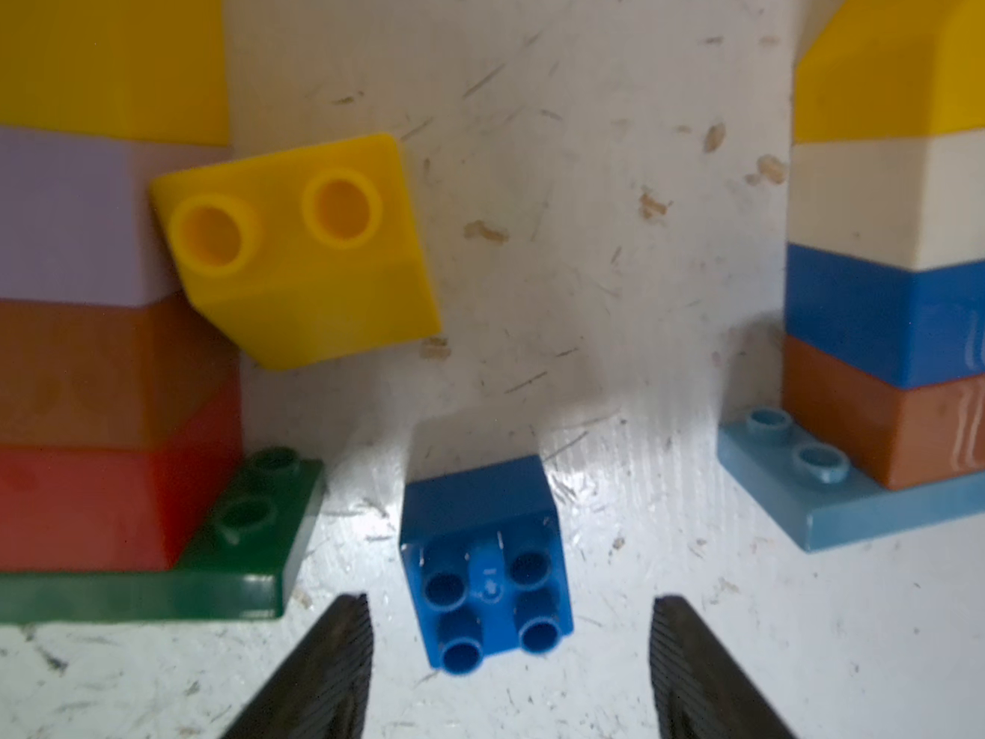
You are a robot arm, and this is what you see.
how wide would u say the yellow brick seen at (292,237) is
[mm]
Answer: 32 mm.
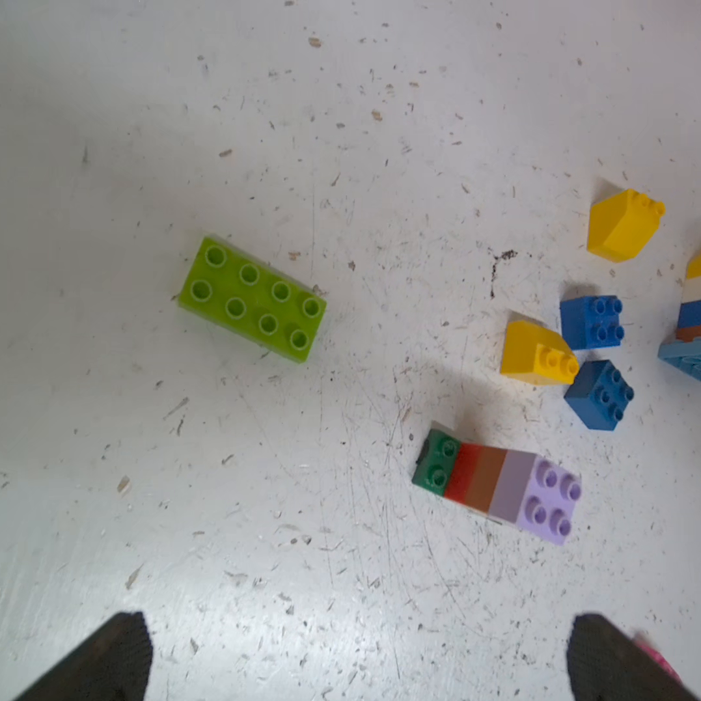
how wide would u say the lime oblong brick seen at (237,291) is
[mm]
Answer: 33 mm.
